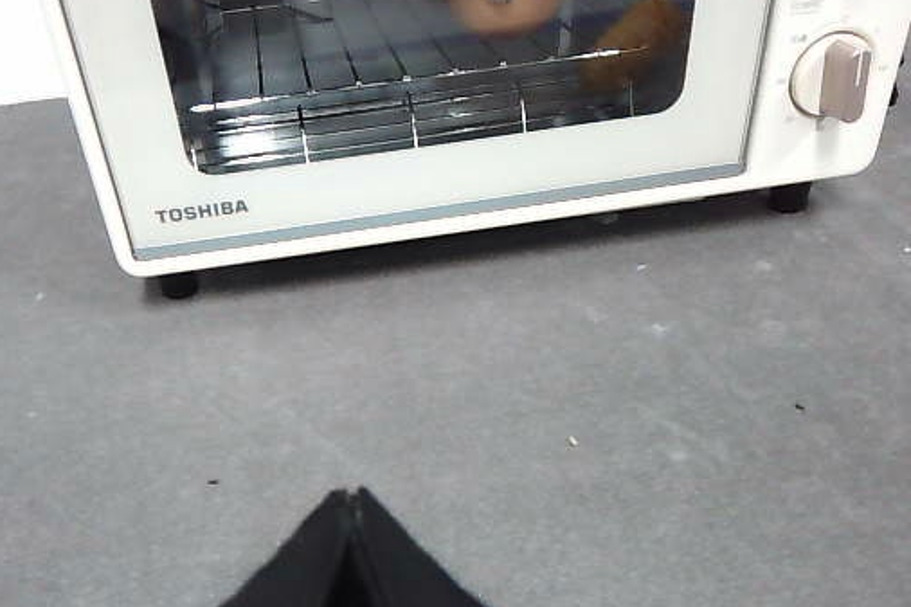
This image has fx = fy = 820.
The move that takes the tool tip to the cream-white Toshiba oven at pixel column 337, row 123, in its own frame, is 0.6 centimeters to the left, 3.9 centimeters up and 26.7 centimeters forward.
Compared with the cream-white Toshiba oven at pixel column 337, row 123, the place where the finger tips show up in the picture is lower.
